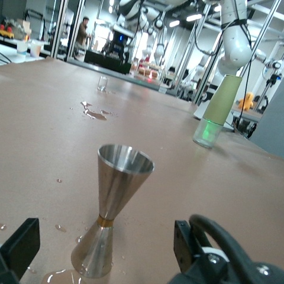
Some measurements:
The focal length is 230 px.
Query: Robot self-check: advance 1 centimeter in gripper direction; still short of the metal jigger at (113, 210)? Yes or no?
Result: yes
